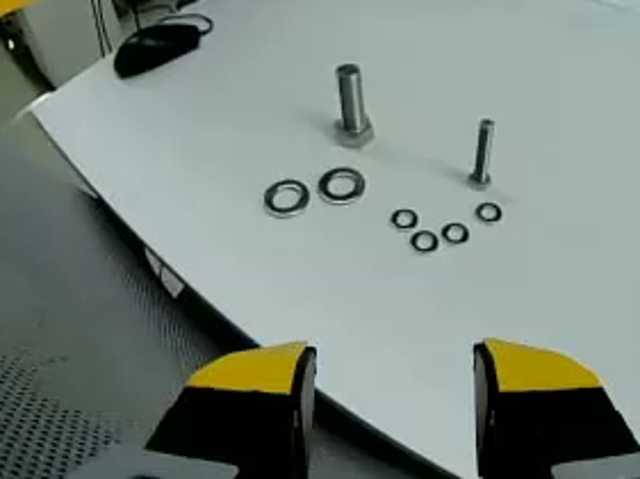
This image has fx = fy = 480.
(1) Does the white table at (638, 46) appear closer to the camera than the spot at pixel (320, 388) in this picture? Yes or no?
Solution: No
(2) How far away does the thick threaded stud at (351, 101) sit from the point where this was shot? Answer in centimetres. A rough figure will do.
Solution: I'd estimate 37 cm.
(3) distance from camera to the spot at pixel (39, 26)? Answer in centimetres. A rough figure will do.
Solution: It's about 186 cm away.
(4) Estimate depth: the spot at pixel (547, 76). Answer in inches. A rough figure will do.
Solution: Its depth is about 16 in.
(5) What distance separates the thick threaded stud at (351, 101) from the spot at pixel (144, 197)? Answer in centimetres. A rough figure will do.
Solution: About 19 cm.
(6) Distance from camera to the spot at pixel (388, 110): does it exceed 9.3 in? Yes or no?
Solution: Yes
